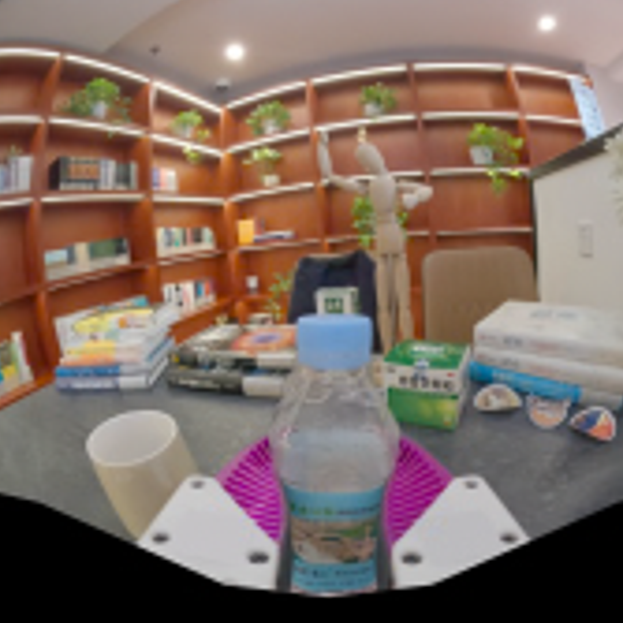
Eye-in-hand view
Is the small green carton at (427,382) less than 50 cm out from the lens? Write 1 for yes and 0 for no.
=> 1
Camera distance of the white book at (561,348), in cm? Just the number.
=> 29.2
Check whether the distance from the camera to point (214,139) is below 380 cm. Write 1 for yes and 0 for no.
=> 1
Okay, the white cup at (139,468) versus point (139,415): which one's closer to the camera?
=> white cup at (139,468)
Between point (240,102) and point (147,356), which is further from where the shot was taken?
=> point (240,102)
